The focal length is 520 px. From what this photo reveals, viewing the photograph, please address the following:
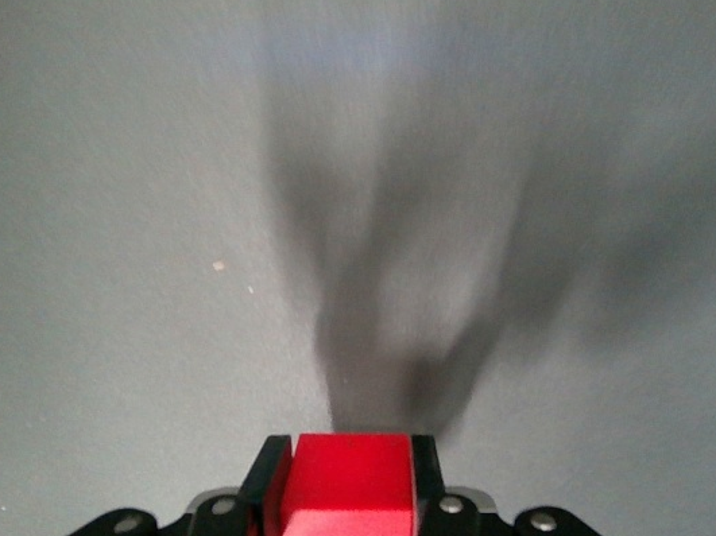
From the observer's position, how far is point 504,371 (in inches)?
6.18

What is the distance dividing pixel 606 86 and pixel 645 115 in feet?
0.037

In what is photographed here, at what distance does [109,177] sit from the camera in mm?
152

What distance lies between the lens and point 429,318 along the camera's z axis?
6.07 inches

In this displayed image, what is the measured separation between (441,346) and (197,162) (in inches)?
3.47

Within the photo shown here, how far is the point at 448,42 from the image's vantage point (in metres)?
0.119

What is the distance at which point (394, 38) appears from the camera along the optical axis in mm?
121

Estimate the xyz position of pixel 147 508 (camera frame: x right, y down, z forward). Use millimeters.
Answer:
(-88, 101, 215)

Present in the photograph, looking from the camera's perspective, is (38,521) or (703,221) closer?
(703,221)

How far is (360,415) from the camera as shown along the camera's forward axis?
17.4 centimetres

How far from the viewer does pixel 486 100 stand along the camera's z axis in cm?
12.3

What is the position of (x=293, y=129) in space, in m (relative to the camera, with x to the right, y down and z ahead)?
(-0.016, -0.035, 0.135)

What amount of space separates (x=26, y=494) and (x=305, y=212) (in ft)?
0.626

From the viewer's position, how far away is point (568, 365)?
0.152 metres

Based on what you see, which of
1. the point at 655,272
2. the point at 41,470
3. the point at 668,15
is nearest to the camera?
the point at 668,15

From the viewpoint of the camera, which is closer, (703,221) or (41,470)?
(703,221)

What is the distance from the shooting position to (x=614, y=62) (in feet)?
0.375

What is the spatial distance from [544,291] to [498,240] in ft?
0.067

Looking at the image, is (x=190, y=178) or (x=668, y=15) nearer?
(x=668, y=15)

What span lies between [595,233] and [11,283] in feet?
0.598

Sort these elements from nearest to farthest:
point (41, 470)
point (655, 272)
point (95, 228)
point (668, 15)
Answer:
point (668, 15), point (655, 272), point (95, 228), point (41, 470)

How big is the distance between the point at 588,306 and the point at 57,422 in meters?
0.196

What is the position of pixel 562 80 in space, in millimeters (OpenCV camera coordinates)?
(47, -43, 118)
